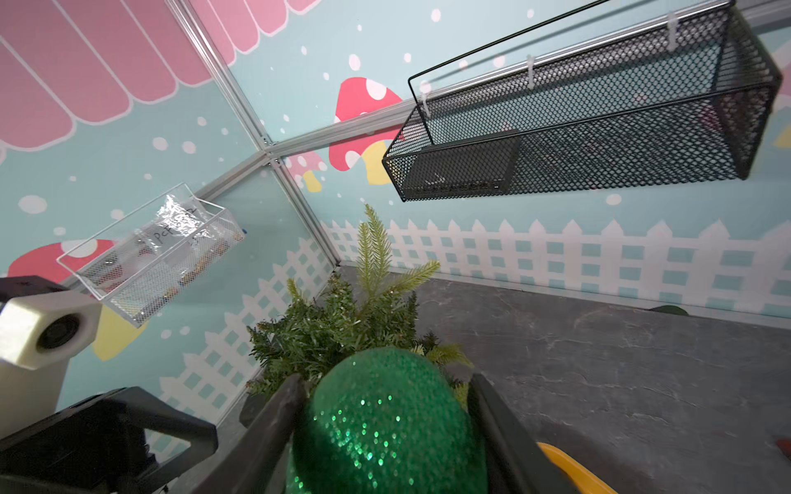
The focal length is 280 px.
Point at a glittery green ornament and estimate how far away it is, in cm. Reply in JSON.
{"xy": [385, 434], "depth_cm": 6.6}
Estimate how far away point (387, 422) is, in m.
0.07
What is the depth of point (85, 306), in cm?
16.4
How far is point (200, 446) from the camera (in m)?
0.19
